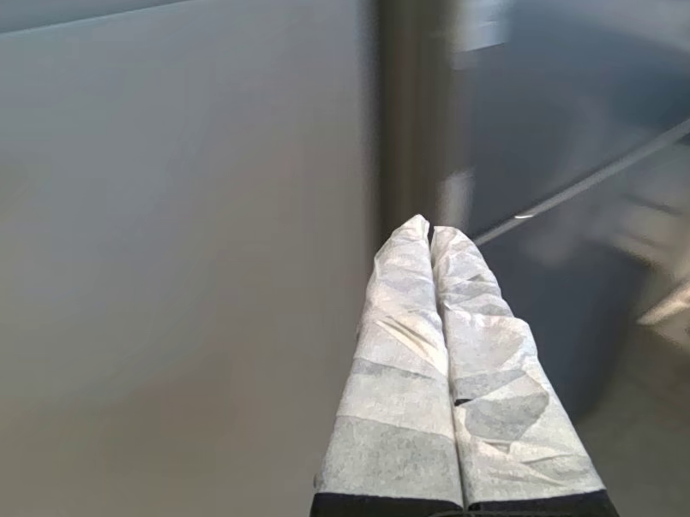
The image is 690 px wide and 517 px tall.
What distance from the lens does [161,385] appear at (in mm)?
592

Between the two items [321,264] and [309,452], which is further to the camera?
[309,452]

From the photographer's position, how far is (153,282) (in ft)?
1.710

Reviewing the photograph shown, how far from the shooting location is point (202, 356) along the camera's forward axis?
1.984ft

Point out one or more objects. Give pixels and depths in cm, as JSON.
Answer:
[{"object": "beige cabinet panel", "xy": [88, 259], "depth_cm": 47.4}]

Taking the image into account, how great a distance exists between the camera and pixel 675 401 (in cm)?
139.8

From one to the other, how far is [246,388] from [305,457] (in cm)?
22.0

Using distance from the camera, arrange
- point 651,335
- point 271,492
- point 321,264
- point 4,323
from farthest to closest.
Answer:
point 651,335 > point 271,492 > point 321,264 > point 4,323

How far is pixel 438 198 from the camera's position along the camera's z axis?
0.601 metres

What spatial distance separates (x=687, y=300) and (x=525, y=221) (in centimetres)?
130.9

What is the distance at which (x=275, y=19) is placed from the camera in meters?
0.460

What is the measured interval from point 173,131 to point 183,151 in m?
0.020

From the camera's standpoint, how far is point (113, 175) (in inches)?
17.72

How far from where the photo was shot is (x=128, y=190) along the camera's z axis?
0.463 metres

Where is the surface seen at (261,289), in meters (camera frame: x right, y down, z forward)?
(-0.089, 0.034, 0.604)

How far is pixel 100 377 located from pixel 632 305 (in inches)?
38.10

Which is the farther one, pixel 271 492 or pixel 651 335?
pixel 651 335

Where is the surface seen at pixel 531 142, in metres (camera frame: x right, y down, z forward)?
(0.203, -0.126, 0.602)
